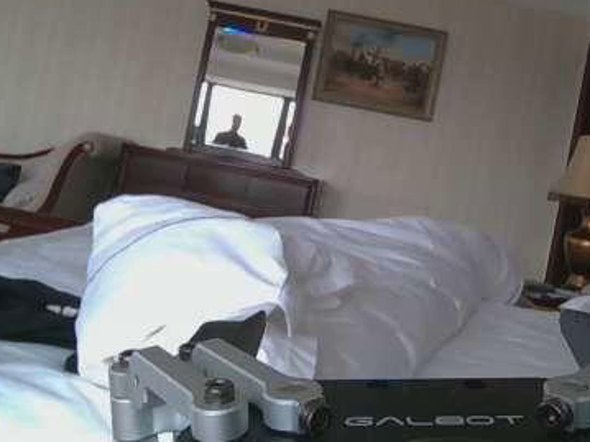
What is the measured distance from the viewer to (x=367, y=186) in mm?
4237

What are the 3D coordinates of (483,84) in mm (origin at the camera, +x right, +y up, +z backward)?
(1244, 899, -4114)

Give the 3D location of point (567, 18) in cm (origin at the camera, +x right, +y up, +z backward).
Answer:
(180.1, 133.8, -402.2)

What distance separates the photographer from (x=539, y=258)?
4.137 m

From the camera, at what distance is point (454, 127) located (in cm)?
415.3

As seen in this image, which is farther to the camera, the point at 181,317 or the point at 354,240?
the point at 354,240

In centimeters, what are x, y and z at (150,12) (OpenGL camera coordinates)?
(-94.4, 137.7, -432.2)

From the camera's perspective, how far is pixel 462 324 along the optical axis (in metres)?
1.673

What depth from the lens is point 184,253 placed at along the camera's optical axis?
75.1 cm

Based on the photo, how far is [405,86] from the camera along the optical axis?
416.4 cm

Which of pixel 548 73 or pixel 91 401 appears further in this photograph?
pixel 548 73

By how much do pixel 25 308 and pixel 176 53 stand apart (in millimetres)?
3566

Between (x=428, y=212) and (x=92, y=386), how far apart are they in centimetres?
360.6

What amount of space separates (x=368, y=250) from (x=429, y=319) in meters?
0.254

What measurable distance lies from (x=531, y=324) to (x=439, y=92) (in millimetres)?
2471

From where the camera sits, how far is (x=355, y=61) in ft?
13.736

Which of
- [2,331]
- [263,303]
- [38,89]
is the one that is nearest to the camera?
[263,303]

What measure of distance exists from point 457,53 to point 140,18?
82.72 inches

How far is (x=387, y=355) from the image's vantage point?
3.275 feet

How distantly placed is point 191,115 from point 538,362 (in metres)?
3.206

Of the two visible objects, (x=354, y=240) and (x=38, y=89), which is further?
(x=38, y=89)

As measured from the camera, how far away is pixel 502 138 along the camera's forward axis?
4122 millimetres

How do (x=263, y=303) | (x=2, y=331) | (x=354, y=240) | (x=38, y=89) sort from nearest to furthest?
(x=263, y=303) < (x=2, y=331) < (x=354, y=240) < (x=38, y=89)
